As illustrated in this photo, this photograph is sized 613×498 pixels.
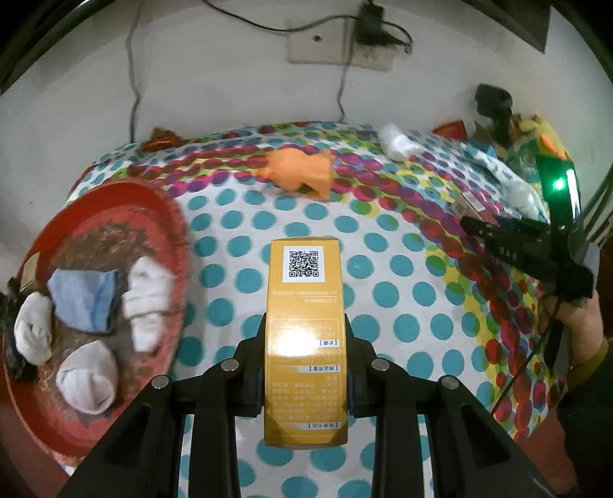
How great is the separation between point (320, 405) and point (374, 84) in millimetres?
432

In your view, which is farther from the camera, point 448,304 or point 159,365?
point 448,304

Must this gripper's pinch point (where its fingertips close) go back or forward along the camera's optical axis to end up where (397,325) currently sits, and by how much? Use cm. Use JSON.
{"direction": "forward", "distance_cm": 4.4}

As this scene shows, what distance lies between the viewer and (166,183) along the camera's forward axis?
0.872ft

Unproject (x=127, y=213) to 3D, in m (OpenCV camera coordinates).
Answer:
(-0.226, -0.058, 0.233)

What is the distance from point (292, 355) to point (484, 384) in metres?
0.187

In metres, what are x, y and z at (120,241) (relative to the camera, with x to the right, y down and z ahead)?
(-0.213, -0.021, 0.210)

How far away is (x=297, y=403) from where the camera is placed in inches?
2.80

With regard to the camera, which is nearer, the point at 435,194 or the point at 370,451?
the point at 370,451

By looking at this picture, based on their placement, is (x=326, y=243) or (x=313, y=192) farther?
(x=313, y=192)

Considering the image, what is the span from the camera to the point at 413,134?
0.369 meters

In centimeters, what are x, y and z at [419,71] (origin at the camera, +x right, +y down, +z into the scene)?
(19.9, -32.8, 27.6)

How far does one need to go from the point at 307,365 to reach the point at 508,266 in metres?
0.279

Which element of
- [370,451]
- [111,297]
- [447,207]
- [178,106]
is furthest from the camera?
[178,106]

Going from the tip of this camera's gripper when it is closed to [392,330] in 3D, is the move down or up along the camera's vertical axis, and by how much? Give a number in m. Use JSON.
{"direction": "down", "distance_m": 0.021}

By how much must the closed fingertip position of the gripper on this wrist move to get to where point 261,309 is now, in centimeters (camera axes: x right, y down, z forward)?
(-3.4, 0.4, 4.8)

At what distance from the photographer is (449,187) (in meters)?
0.281

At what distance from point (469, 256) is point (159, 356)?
296mm

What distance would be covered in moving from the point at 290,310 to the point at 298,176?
0.173 m

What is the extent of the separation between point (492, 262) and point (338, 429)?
0.258 metres

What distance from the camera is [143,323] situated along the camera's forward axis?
0.453 ft

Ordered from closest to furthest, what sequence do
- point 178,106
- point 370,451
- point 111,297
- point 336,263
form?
point 336,263
point 370,451
point 111,297
point 178,106

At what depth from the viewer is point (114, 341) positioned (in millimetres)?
150

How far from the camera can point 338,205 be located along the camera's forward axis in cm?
24.5

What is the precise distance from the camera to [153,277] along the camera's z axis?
15.1cm

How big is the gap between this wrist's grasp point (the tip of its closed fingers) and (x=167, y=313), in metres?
0.099

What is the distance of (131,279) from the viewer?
0.149m
